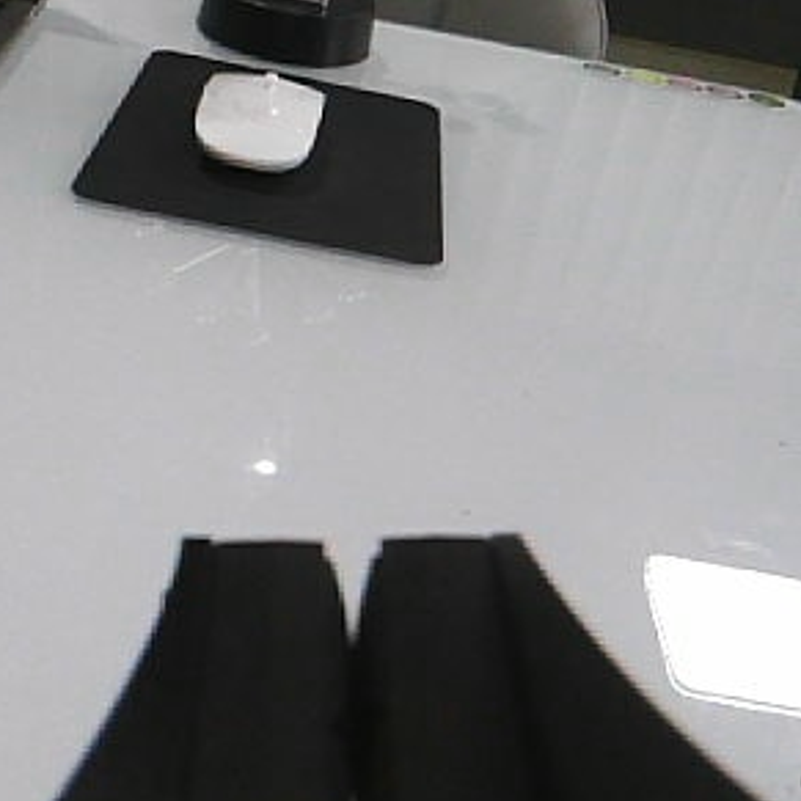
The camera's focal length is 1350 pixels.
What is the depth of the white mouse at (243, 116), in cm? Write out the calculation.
Physical span ~ 5.7 cm
Edges: (198, 105), (315, 134)
Span in the image = sqrt((315 - 198)**2 + (134 - 105)**2) = 121 px
Depth = focal length * physical span / span in the image = 1350 * 5.7 / 121 = 63.6 cm
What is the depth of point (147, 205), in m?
0.58
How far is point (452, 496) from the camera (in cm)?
43.9
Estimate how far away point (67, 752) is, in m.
0.32
